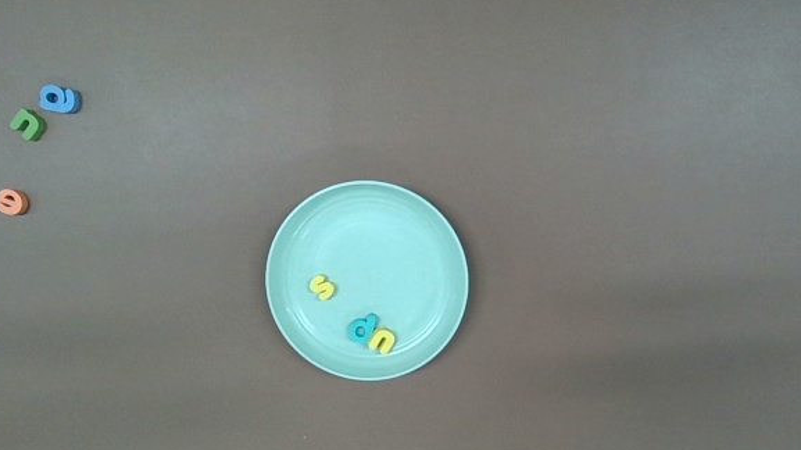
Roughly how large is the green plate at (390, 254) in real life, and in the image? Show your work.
Actual size ≈ 19.6 cm
Edges: (267, 271), (466, 289)
Size in pixels = √((466 − 267)² + (289 − 271)²) = 200 px
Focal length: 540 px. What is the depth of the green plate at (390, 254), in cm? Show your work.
Distance from the camera = focal length × actual size / size in pixels = 540 × 19.6 / 200 = 52.9 cm
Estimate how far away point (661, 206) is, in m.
0.531
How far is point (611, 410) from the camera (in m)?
0.570
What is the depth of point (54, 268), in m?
0.554
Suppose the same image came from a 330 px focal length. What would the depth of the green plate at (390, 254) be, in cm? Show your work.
Distance from the camera = focal length × actual size / size in pixels = 330 × 19.6 / 200 = 32.3 cm
